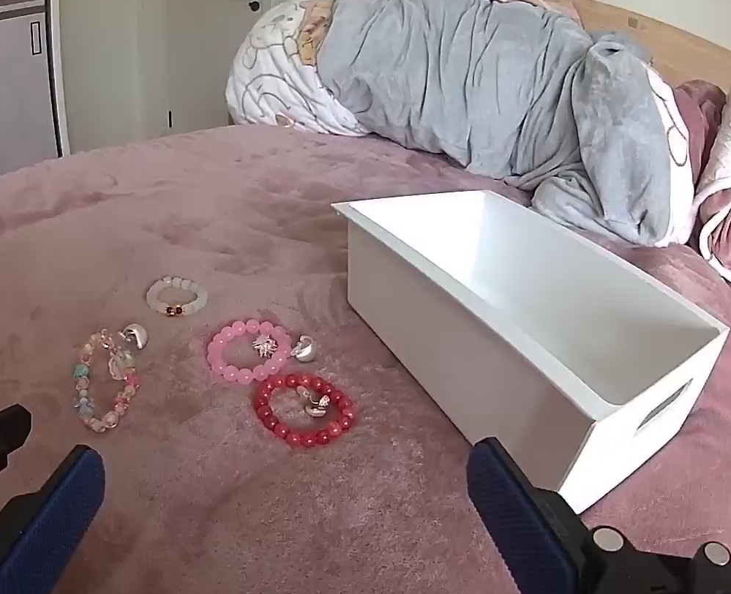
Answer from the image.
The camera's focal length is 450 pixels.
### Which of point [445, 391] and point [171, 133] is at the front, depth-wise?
point [445, 391]

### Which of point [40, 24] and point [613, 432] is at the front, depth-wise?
point [613, 432]

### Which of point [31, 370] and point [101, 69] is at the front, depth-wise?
point [31, 370]

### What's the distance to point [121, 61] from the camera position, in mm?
about 2027 mm

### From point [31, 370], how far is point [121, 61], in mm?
about 2493 mm

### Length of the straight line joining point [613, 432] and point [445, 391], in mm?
about 135 mm

